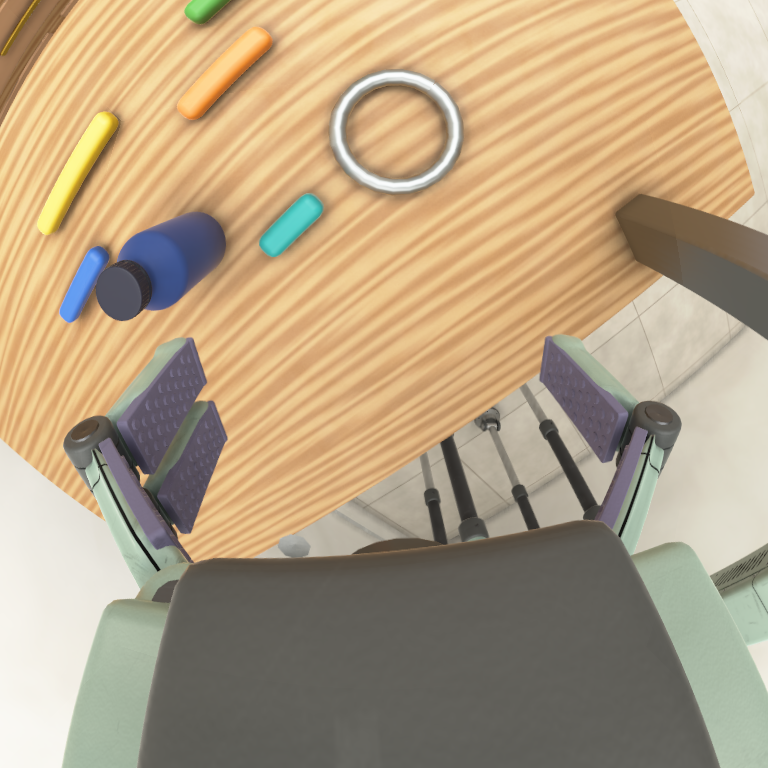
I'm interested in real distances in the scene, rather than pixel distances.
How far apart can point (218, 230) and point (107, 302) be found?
12.2 cm

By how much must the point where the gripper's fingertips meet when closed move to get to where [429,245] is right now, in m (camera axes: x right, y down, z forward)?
(0.040, -0.111, 0.174)

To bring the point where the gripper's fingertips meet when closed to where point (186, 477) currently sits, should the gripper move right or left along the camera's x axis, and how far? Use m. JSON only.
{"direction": "left", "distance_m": 0.058}

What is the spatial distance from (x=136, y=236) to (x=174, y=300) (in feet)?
0.17

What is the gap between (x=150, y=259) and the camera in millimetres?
196

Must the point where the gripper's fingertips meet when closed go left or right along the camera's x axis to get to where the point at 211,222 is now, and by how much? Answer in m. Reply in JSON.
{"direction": "left", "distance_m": 0.134}

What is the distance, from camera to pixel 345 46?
0.701 feet

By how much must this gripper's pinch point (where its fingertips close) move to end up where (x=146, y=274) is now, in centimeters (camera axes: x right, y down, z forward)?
(-13.3, -5.9, 5.5)

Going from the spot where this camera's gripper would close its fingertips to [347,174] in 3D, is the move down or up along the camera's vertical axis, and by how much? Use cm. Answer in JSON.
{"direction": "up", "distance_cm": 15.5}

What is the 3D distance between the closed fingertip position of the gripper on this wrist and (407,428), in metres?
0.28

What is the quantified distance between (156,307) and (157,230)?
0.05 meters

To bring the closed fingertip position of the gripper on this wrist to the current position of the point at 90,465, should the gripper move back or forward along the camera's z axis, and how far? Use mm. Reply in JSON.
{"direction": "back", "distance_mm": 61}

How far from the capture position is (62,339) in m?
0.32

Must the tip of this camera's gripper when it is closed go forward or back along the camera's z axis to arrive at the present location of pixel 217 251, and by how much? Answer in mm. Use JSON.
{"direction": "forward", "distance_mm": 139}

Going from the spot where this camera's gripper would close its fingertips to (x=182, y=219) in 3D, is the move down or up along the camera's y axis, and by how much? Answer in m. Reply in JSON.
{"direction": "up", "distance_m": 0.117}

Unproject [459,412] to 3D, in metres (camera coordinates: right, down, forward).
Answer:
(0.079, 0.030, 0.402)

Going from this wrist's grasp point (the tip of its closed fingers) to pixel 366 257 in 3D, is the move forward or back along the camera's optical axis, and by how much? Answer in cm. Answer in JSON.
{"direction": "forward", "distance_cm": 17.7}

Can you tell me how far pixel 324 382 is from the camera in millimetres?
372

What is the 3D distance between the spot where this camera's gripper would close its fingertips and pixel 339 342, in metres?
0.22

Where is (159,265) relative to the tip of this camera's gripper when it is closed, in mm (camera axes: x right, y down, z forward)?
(-133, -68, 68)
